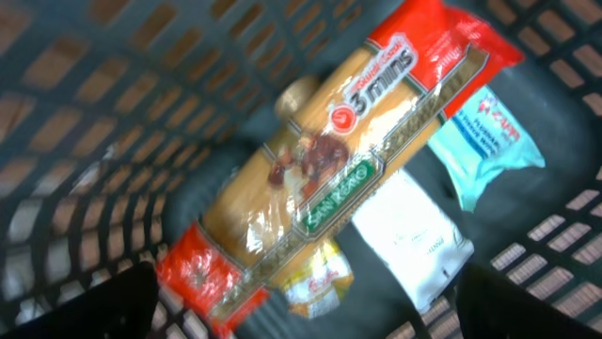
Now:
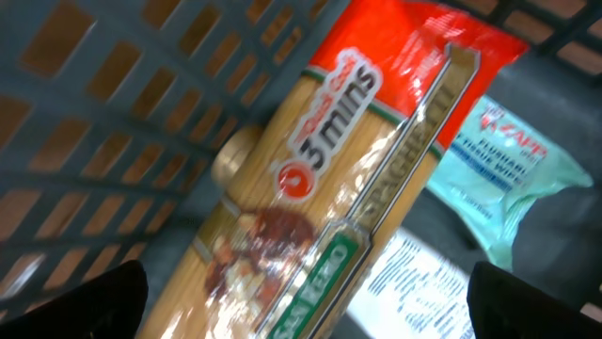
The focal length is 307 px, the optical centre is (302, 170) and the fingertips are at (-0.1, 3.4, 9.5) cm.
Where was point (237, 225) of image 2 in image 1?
[297, 142]
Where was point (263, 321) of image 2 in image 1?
[303, 208]
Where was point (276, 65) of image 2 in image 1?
[336, 32]
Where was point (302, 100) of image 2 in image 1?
[357, 64]
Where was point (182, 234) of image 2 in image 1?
[236, 150]
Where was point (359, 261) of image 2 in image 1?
[373, 182]
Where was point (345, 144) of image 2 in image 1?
[381, 101]
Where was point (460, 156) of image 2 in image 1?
[458, 128]
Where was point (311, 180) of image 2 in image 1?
[354, 121]
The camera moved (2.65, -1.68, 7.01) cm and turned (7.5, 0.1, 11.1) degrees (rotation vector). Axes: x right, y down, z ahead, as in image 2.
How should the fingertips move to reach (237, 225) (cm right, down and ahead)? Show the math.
Same point in image 1: (297, 142)
Lens distortion: small
With the camera's turn undone = (297, 142) rotated by (-7.5, -0.1, -11.1) degrees = (295, 184)
Disparity in x = 295 - 237 = 58 px
Pixels from centre = 295 - 302 = -7 px
Depth = (focal length * move right - pixels from centre * move ahead) / disparity = (307 * 2.65 - (-7) * 7.01) / 58 = (813.55 - (-49.07)) / 58 = 862.62 / 58 = 14.9 cm
Right of the camera = (x - centre x) * depth / focal length = (237 - 302) * 14.9 / 307 = -3.2 cm
Down from the camera = (y - centre y) * depth / focal length = (225 - 170) * 14.9 / 307 = 2.7 cm
From the fingertips = (right, down, depth) - fingertips = (-3.2, 2.7, 14.9) - (-0.1, 3.4, 9.5) = (-3.1, -0.7, 5.4) cm
Between the fingers? no
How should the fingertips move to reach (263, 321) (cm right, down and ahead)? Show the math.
Same point in image 1: (303, 208)
Lens distortion: small
With the camera's turn undone = (303, 208) rotated by (-7.5, -0.1, -11.1) degrees = (314, 249)
Disparity in y = 249 - 321 = -72 px
Pixels from centre = 249 - 170 = 79 px
Depth = (focal length * move down - pixels from centre * move ahead) / disparity = (307 * (-1.68) - 79 * 7.01) / (-72) = (-515.76 - 553.79) / (-72) = -1069.55 / (-72) = 14.9 cm
Right of the camera = (x - centre x) * depth / focal length = (263 - 302) * 14.9 / 307 = -1.9 cm
Down from the camera = (y - centre y) * depth / focal length = (321 - 170) * 14.9 / 307 = 7.3 cm
From the fingertips = (right, down, depth) - fingertips = (-1.9, 7.3, 14.9) - (-0.1, 3.4, 9.5) = (-1.8, 3.9, 5.4) cm
Between the fingers? no
